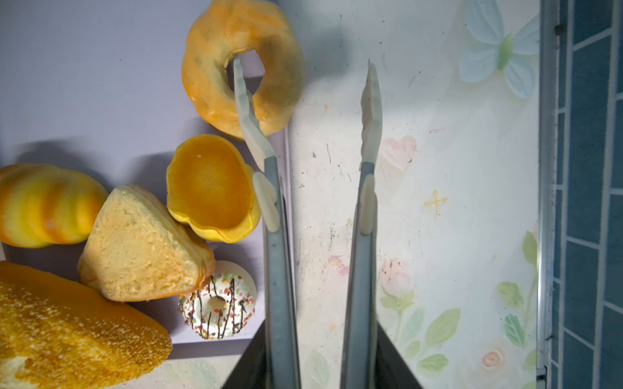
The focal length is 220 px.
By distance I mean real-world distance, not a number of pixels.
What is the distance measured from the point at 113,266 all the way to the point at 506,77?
407mm

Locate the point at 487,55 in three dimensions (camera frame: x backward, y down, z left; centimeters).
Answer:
(-22.1, -14.1, -17.2)

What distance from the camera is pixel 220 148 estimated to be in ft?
0.595

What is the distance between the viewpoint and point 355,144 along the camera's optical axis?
226mm

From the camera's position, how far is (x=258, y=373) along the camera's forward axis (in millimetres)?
65

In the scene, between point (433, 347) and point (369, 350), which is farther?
point (433, 347)

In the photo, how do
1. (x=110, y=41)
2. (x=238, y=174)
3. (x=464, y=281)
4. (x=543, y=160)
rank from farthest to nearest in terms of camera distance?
(x=543, y=160)
(x=464, y=281)
(x=110, y=41)
(x=238, y=174)

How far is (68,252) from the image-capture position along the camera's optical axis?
0.723 ft

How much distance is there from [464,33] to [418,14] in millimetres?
51

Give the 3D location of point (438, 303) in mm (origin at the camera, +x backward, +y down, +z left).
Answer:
(-258, 110, -143)

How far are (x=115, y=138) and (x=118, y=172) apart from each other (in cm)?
3.0

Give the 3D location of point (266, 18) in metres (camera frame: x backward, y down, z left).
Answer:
(-0.169, -0.134, 0.039)

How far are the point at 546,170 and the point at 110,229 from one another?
0.501 m

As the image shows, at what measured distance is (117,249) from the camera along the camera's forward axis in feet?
0.601

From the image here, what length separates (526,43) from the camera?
22.1cm

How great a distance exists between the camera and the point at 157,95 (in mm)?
205

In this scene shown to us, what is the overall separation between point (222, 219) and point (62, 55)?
8.23 inches

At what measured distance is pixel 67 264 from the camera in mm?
222

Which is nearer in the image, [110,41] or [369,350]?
[369,350]

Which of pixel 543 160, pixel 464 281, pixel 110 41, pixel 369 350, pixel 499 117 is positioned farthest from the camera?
pixel 543 160

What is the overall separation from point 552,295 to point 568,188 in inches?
5.98

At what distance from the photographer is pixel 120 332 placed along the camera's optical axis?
0.183 meters

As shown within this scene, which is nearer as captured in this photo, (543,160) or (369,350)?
(369,350)
